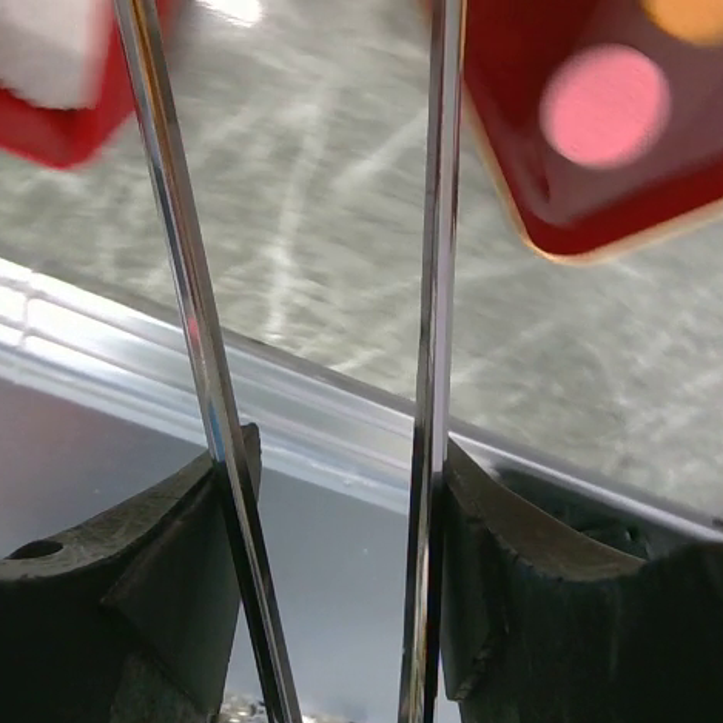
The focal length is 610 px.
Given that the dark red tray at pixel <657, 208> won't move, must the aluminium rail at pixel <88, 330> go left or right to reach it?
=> Right
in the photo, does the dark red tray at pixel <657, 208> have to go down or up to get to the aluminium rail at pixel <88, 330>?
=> Down
